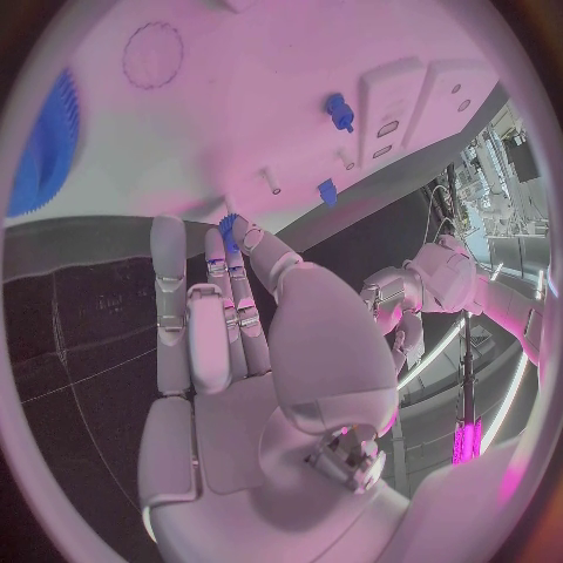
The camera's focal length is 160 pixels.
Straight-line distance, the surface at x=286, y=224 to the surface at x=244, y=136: 0.204 m.
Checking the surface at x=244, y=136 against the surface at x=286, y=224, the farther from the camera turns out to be the surface at x=286, y=224.
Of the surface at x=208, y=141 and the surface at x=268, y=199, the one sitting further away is the surface at x=268, y=199.
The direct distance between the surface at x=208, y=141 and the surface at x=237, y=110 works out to 0.023 m.
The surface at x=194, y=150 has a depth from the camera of 0.075 m.
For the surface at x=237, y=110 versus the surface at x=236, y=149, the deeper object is the surface at x=236, y=149.
